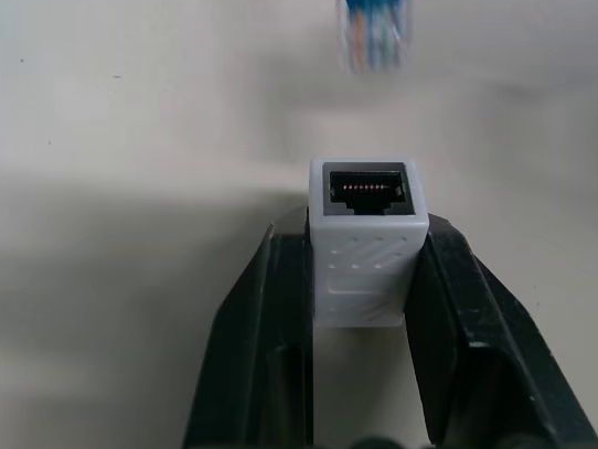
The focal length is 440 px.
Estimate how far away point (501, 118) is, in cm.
12.7
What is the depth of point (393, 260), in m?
0.080
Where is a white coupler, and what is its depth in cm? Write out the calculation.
Position in the image: (364, 237)
Opposite edges: (311, 243), (423, 243)
Apparent size = 423 − 311 = 112 px
Real size ≈ 2.0 cm
Distance from the camera = focal length × real size / apparent size = 440 × 2.0 / 112 = 7.9 cm
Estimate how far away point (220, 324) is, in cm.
6.5
